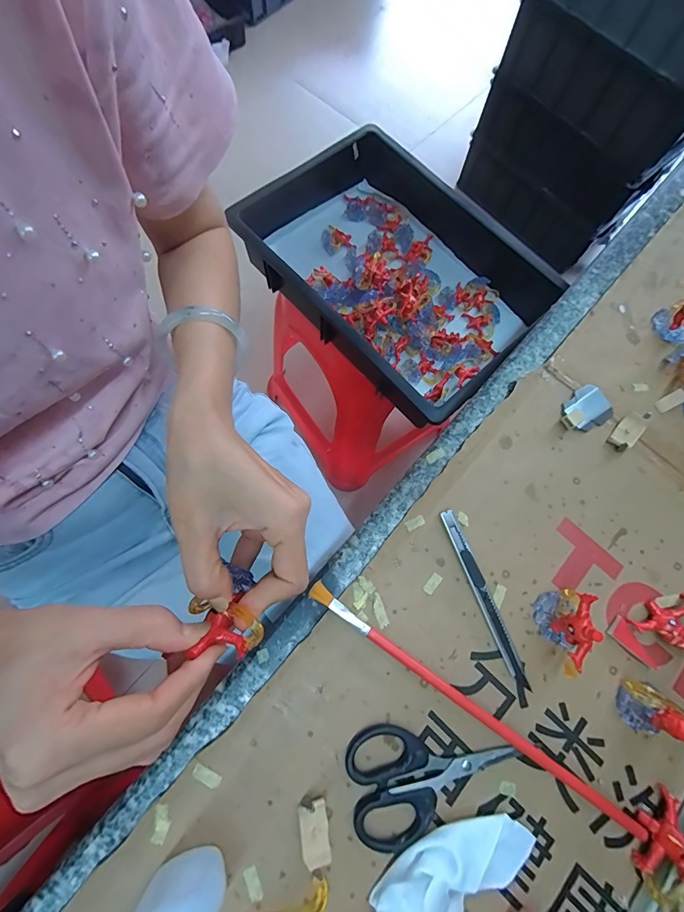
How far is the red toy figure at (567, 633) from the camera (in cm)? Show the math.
Edges: (567, 589), (567, 675)
Real size across the view ≈ 5.9 cm
Size in the image = 675 − 589 = 86 px
Focal length ≈ 390 px
Distance = focal length × real size / size in the image = 390 × 5.9 / 86 = 26.8 cm
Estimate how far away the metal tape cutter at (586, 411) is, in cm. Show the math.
Edges: (564, 425), (605, 396)
Real size across the view ≈ 4.3 cm
Size in the image = √((605 − 564)² + (425 − 396)²) = 50 px
Distance = focal length × real size / size in the image = 390 × 4.3 / 50 = 33.5 cm
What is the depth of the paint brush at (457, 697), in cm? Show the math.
Edges: (311, 586), (647, 840)
Real size across the view ≈ 28.5 cm
Size in the image = √((647 − 311)² + (840 − 586)²) = 421 px
Distance = focal length × real size / size in the image = 390 × 28.5 / 421 = 26.4 cm
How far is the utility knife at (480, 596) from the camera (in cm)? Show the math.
Edges: (444, 510), (527, 704)
Real size across the view ≈ 15.5 cm
Size in the image = √((527 − 444)² + (704 − 510)²) = 211 px
Distance = focal length × real size / size in the image = 390 × 15.5 / 211 = 28.6 cm
